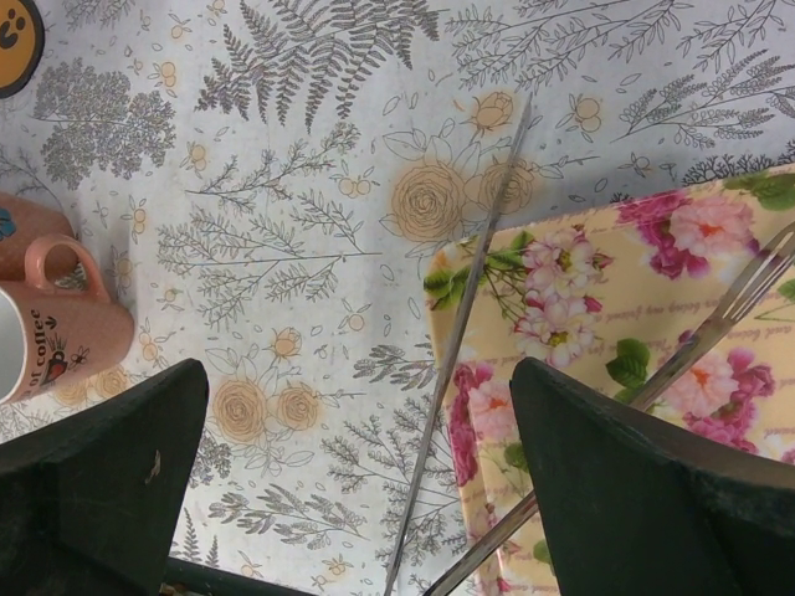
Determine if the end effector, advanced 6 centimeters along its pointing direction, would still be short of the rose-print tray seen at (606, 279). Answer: yes
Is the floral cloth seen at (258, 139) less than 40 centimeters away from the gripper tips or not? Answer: yes
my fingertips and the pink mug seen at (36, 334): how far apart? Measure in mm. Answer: 221 millimeters
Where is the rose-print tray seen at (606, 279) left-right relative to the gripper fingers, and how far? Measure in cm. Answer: right by 11.8 centimeters
